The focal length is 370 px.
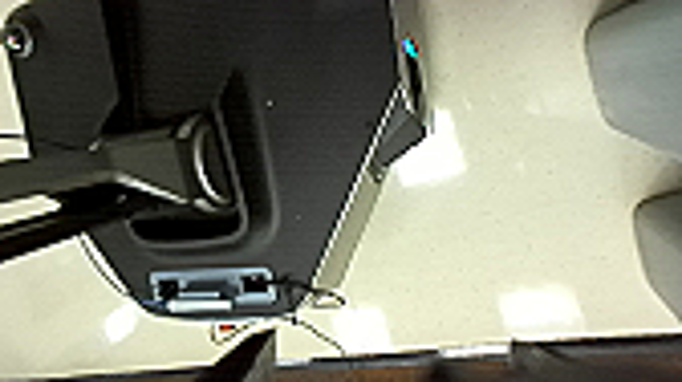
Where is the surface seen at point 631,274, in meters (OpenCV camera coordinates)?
(0.552, 0.158, 0.694)

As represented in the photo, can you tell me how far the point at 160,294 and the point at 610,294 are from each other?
2.712 feet

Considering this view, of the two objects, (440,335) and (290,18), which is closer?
(290,18)

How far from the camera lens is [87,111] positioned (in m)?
0.568

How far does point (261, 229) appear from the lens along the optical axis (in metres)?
0.494

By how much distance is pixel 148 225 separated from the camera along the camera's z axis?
0.552 meters

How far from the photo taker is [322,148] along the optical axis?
17.71 inches

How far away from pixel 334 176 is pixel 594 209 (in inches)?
21.10

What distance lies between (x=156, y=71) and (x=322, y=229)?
350mm

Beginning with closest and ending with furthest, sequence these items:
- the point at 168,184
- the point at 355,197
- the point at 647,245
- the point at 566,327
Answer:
1. the point at 168,184
2. the point at 355,197
3. the point at 647,245
4. the point at 566,327

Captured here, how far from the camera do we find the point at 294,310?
50.1 cm

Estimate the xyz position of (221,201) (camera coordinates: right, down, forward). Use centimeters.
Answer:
(-14.4, 1.2, 44.6)

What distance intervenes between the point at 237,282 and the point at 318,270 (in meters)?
0.129

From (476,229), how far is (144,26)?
0.691 metres

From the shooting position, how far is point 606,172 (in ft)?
2.165

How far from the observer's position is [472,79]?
2.205ft

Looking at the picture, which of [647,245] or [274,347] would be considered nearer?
[274,347]

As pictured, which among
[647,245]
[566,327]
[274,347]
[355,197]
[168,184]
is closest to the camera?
[274,347]

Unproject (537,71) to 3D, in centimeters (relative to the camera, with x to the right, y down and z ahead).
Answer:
(34.6, -21.0, 64.2)

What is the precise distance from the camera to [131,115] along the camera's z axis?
21.75 inches

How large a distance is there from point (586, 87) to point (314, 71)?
494 millimetres

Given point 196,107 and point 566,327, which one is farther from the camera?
point 566,327

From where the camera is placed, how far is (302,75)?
445mm
